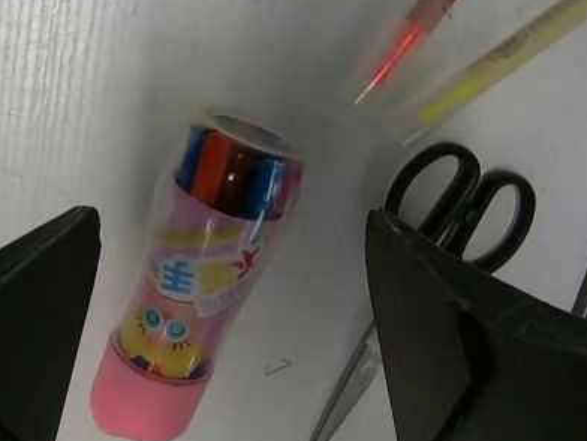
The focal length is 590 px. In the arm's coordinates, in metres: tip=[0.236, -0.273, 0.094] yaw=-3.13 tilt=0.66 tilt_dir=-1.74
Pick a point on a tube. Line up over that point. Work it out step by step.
Tube: pixel (199, 287)
Spot straight below the gripper: (217, 177)
Gap right in the image ≈ -0.006 m
Gap up in the image ≈ -0.039 m
Image right, in the arm's axes = (cos(yaw), sin(yaw)) = (cos(-3.13), sin(-3.13)) = (-1.000, -0.012)
Image up, in the arm's axes = (-sin(yaw), cos(yaw)) = (0.012, -1.000)
Move = gap right × image right + gap up × image up = -0.006 × (-1.000, -0.012) + (-0.039) × (0.012, -1.000) = (0.006, 0.039) m
Goal = tip + move = (0.236, -0.273) + (0.006, 0.039) = (0.242, -0.234) m
Length of the move = √(0.006² + 0.039²) = 0.039 m
Lined up to begin with (within 0.02 m)? 0.039 ≥ 0.02, so no
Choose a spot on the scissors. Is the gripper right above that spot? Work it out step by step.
Scissors: pixel (457, 204)
Spot straight below the gripper: (217, 177)
Gap right in the image ≈ 0.102 m
Gap up in the image ≈ -0.026 m
Image right, in the arm's axes = (cos(yaw), sin(yaw)) = (cos(-3.13), sin(-3.13)) = (-1.000, -0.012)
Image up, in the arm's axes = (-sin(yaw), cos(yaw)) = (0.012, -1.000)
Move = gap right × image right + gap up × image up = 0.102 × (-1.000, -0.012) + (-0.026) × (0.012, -1.000) = (-0.102, 0.025) m
Goal = tip + move = (0.236, -0.273) + (-0.102, 0.025) = (0.134, -0.248) m
Length of the move = √((-0.102)² + 0.025²) = 0.105 m
Lined up (within 0.02 m)? 0.105 ≥ 0.02, so no
